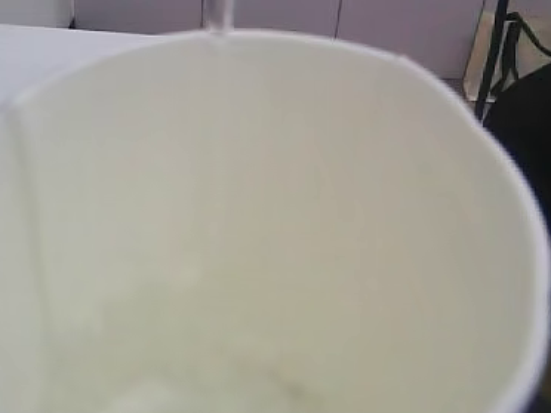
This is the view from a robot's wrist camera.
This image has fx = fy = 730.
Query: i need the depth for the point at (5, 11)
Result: About 47.7 inches.
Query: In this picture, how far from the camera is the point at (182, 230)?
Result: About 5.2 inches.
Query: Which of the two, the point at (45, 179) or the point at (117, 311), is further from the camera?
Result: The point at (117, 311).
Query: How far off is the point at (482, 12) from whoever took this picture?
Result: About 65.8 inches.
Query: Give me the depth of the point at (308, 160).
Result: About 5.0 inches.
